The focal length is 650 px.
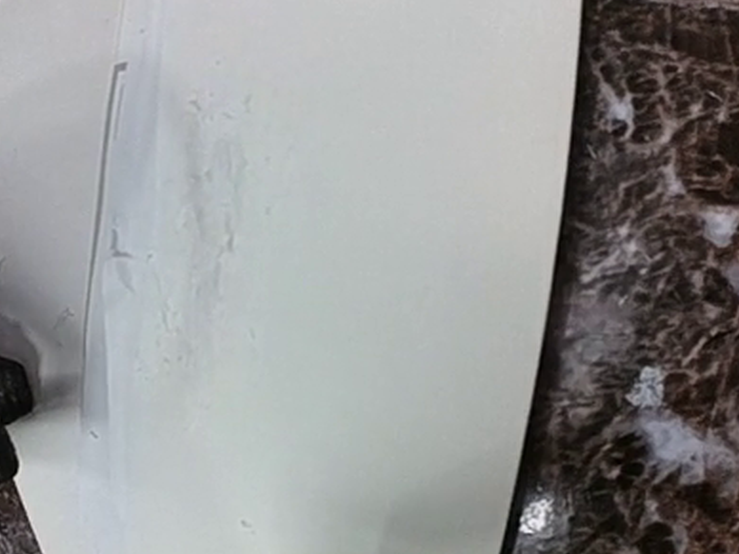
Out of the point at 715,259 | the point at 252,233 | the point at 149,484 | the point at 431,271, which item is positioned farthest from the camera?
the point at 149,484

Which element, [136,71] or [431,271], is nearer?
[431,271]

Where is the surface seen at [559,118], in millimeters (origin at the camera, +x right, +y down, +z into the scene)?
(27, -23, 89)

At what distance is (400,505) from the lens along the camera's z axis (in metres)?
0.105

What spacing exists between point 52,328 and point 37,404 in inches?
1.04

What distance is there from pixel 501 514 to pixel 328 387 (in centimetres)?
3.7

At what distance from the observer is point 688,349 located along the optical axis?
81 mm

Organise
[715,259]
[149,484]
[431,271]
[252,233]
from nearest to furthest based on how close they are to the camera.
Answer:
1. [715,259]
2. [431,271]
3. [252,233]
4. [149,484]

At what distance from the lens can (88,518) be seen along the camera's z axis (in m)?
0.160

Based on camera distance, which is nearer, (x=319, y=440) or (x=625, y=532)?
(x=625, y=532)

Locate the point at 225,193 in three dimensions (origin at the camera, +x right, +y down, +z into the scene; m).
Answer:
(-0.028, -0.016, 0.125)

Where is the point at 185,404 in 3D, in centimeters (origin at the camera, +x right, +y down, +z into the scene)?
(-3.9, 2.7, 13.4)

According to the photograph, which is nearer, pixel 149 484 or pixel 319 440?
pixel 319 440

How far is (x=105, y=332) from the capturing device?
14.9 centimetres

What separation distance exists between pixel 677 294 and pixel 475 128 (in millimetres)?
38

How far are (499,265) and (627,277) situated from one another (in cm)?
1.9

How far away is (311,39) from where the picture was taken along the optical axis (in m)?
0.111

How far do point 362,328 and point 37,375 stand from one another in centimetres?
11.5

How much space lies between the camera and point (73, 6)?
0.155 meters

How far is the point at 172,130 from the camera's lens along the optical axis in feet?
0.436

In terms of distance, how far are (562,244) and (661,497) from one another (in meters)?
0.039

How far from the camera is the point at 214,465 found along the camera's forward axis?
0.425 feet

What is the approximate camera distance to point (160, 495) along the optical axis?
0.460ft
